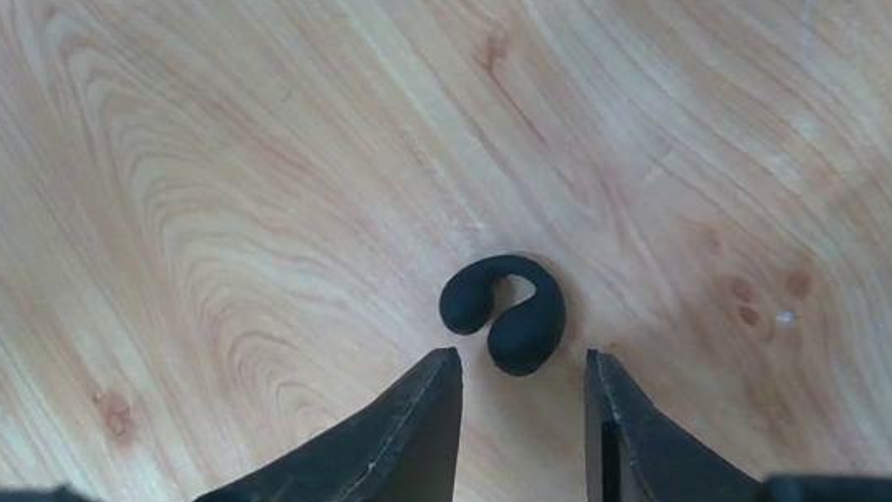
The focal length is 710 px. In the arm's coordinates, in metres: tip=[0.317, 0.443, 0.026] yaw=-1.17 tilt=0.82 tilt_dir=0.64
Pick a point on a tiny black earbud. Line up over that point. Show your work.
Tiny black earbud: pixel (528, 327)
Going straight down, the gripper lands at: (516, 365)
Error right in the image: about 0.002 m
Error up in the image: about 0.008 m
Image right, in the arm's axes = (cos(yaw), sin(yaw)) = (cos(-1.17), sin(-1.17)) = (0.390, -0.921)
Image up, in the arm's axes = (-sin(yaw), cos(yaw)) = (0.921, 0.390)
Move = error right * image right + error up * image up = 0.002 * (0.390, -0.921) + 0.008 * (0.921, 0.390) = (0.008, 0.001) m
Target = tip + move = (0.317, 0.443) + (0.008, 0.001) = (0.325, 0.444) m
Length of the move = sqrt(0.008^2 + 0.001^2) = 0.008 m
Lined up to begin with (within 0.02 m)? 0.008 < 0.02, so yes
